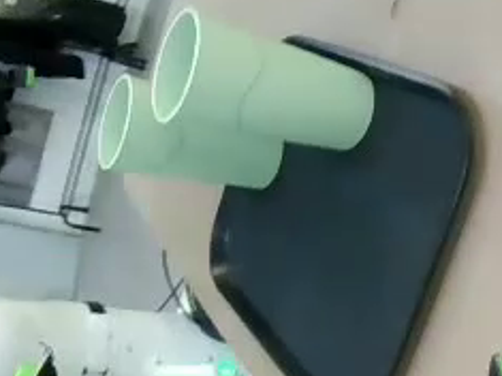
Hey, can you tell me if the cup is wider than 50 millimeters? Yes
Compared with the black tray @ 325,257, is the cup further right or left in the photo? left
can you tell me if the black tray @ 325,257 is down or up from the cup in the picture? down
